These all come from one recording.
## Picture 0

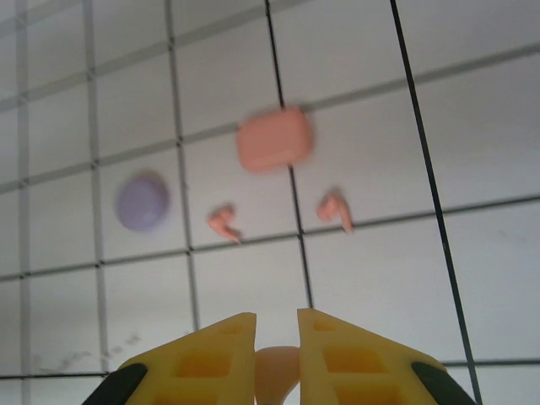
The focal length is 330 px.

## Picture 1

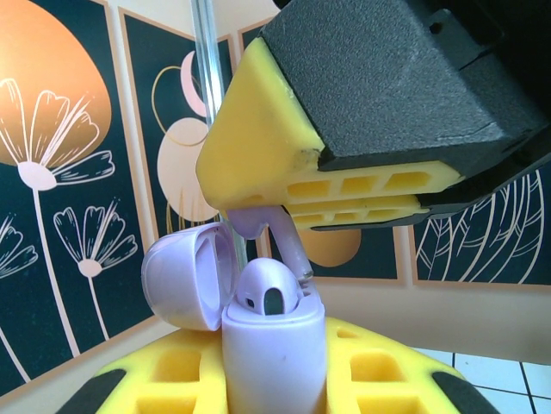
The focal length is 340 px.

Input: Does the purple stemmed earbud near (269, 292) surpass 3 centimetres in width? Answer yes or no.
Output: No.
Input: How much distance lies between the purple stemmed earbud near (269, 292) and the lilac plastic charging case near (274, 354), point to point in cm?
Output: 1.2 centimetres.
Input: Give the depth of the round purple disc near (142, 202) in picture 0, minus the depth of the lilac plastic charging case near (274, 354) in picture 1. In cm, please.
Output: 22.5 centimetres.
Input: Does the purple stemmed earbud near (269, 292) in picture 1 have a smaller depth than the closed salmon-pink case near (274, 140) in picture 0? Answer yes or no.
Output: Yes.
